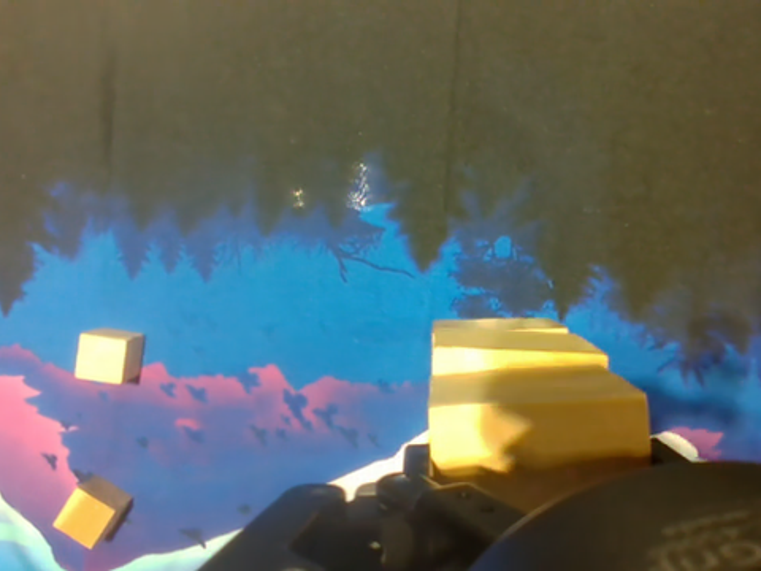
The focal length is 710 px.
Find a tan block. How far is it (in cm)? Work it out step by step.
Pixel: (92, 514)
Endpoints: (70, 497), (116, 527)
Apparent span = √((116 − 70)² + (527 − 497)²) = 55 px
True span ≈ 3.6 cm
Depth = focal length × true span ÷ apparent span = 710 × 3.6 ÷ 55 = 46.5 cm
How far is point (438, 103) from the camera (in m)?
0.477
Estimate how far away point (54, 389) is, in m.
0.486
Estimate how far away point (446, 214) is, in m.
0.480
